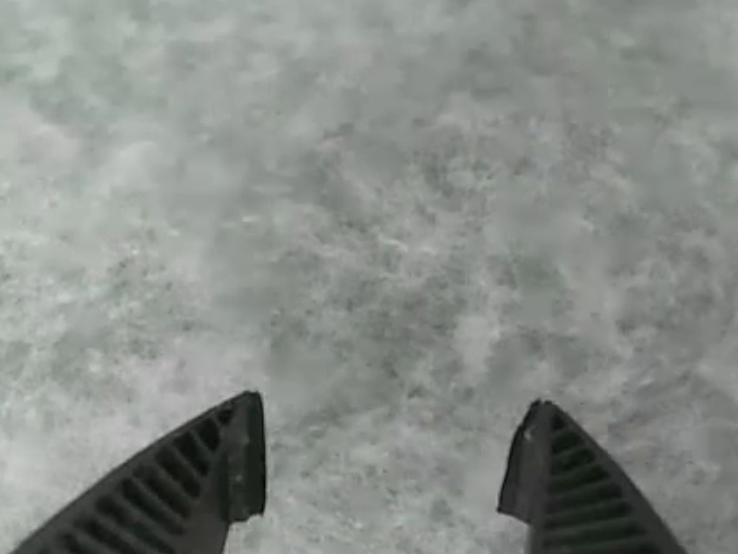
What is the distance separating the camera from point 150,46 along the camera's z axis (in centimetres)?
13.4

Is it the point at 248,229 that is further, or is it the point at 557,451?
the point at 248,229

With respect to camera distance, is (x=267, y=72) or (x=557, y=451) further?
(x=267, y=72)

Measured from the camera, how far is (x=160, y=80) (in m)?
0.135

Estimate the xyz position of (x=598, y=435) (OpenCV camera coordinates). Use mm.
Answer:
(39, 27, 137)

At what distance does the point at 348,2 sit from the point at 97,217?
0.056 m

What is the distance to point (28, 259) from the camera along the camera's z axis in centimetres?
13.7

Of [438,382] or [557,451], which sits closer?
[557,451]

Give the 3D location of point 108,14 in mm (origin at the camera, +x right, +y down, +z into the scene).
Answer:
(-45, -45, 134)

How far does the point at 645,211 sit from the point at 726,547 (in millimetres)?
58

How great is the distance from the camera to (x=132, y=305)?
13.7cm

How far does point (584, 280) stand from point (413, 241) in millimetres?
29

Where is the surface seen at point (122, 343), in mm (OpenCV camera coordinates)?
(-44, 12, 138)

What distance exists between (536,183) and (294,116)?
0.138ft

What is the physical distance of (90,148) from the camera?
13.6 centimetres

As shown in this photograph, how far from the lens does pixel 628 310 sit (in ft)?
0.443

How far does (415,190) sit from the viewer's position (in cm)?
13.5

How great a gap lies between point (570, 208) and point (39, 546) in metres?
0.094

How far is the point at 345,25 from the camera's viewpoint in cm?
13.4

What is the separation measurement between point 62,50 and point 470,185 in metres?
0.074

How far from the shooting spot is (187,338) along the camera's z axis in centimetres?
13.7
